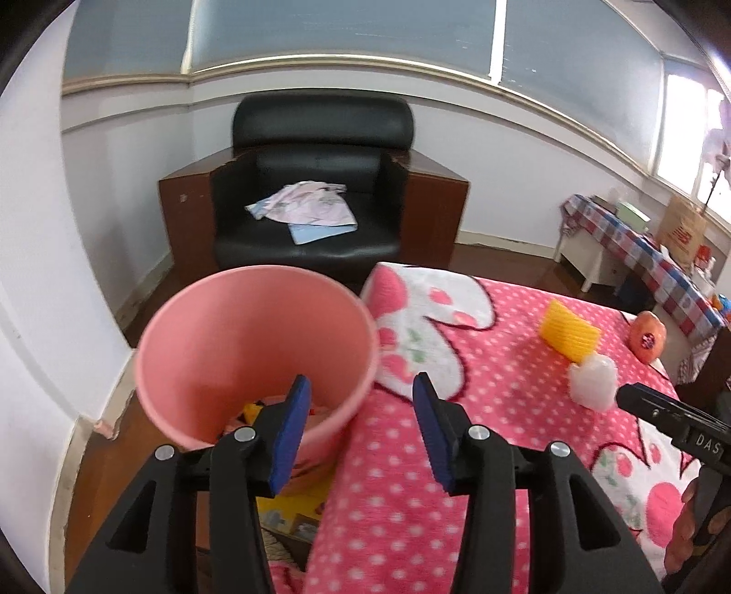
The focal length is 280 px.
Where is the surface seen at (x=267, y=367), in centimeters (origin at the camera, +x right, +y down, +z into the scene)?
(-13.3, 7.9, 37.2)

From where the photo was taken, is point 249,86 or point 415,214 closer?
point 415,214

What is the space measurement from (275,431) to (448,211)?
0.783 metres

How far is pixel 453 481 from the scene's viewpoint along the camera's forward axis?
60mm

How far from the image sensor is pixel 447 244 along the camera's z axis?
2.678 feet

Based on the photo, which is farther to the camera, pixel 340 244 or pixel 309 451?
pixel 340 244

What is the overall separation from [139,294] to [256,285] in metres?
1.079

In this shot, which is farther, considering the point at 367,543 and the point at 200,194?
the point at 200,194

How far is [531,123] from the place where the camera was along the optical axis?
1093 millimetres

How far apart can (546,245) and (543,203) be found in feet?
1.110

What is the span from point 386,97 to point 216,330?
1.269m

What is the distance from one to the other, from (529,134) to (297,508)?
1864 mm

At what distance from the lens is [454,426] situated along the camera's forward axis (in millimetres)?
79

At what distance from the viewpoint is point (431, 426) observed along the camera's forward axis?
0.283 feet

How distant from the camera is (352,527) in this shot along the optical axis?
14.4cm

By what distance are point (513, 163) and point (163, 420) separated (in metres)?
1.797

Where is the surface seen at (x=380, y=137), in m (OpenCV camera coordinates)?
(0.074, -0.751, 1.062)

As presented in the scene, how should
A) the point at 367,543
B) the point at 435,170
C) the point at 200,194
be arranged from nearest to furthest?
the point at 367,543, the point at 200,194, the point at 435,170

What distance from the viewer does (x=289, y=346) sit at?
1.150ft

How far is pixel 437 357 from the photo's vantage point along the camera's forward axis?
0.278 m

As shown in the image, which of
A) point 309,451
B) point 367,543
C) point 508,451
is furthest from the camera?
point 309,451

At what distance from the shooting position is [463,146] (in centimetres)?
126.4

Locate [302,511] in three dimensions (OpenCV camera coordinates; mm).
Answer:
(-83, 273, 305)
